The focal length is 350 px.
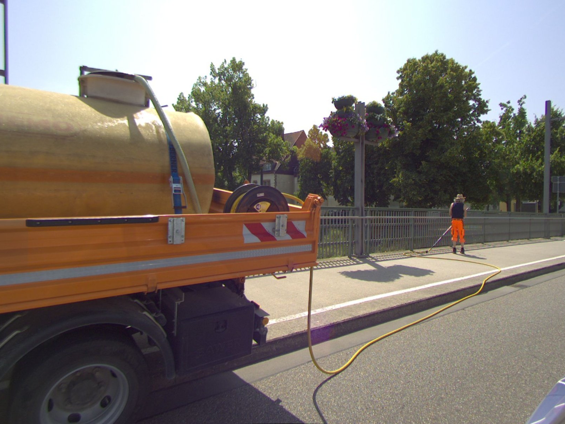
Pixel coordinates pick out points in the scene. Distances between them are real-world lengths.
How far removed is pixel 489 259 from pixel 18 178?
10524 millimetres

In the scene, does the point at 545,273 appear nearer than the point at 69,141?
No

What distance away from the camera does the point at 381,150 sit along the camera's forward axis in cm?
3364

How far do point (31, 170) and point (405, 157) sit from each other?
31956mm

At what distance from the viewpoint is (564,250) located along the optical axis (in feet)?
39.2

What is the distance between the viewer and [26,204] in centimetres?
209

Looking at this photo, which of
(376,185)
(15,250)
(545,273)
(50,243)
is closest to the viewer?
(15,250)

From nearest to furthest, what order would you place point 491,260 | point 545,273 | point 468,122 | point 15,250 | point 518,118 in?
point 15,250 < point 545,273 < point 491,260 < point 468,122 < point 518,118

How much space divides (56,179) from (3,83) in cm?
79

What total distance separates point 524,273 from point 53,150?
9.01 metres

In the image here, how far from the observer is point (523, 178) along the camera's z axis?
83.5ft

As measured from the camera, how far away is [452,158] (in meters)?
26.9

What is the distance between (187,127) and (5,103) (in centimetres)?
112

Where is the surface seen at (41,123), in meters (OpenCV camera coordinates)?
(-1.45, -0.52, 2.13)

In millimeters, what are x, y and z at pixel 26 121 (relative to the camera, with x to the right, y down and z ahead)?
(-1509, -518, 2088)

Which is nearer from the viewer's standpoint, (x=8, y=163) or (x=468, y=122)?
(x=8, y=163)

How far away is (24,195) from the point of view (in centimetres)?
206

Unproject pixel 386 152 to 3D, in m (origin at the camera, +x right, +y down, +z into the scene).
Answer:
(10.19, -5.55, 34.00)

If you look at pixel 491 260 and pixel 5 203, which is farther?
pixel 491 260

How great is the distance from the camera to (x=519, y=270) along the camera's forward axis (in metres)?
7.83

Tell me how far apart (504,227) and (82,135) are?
54.1 feet

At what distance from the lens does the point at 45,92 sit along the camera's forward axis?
2.39 meters

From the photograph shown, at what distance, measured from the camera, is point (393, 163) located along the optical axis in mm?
32198
